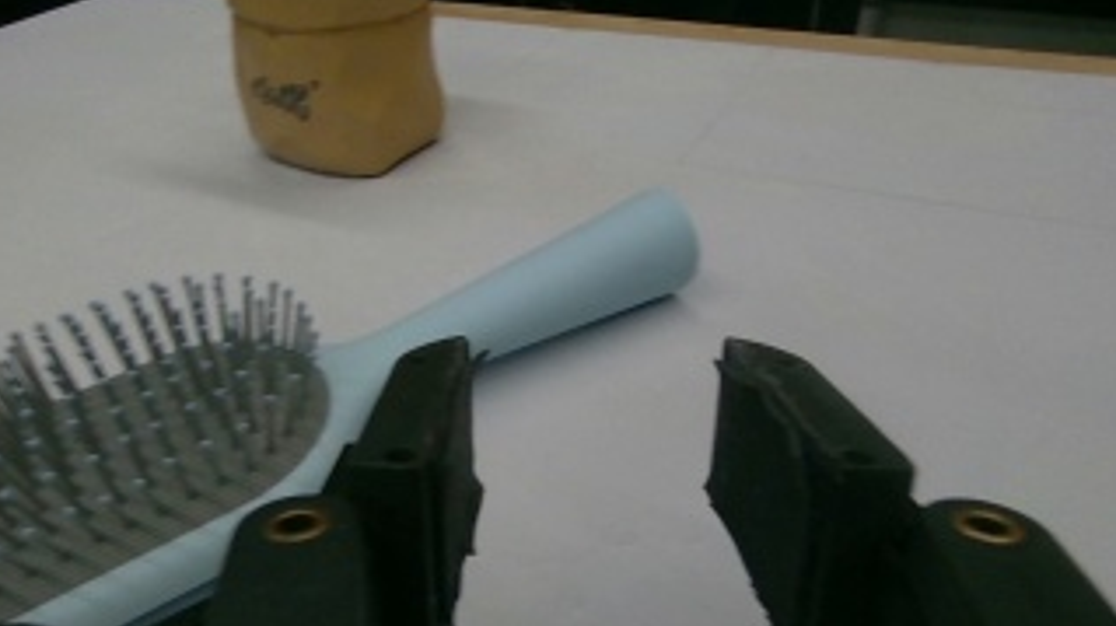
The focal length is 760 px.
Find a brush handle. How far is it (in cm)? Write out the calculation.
Position in the image: (620, 264)
Endpoints: (518, 259), (556, 334)
Size in pixels = √((556 − 518)² + (334 − 259)²) = 84 px
Real size ≈ 2.3 cm
Distance from the camera = focal length × real size / size in pixels = 760 × 2.3 / 84 = 20.8 cm
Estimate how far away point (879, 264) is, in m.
0.235
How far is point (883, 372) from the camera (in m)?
0.197
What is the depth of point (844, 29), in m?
1.502
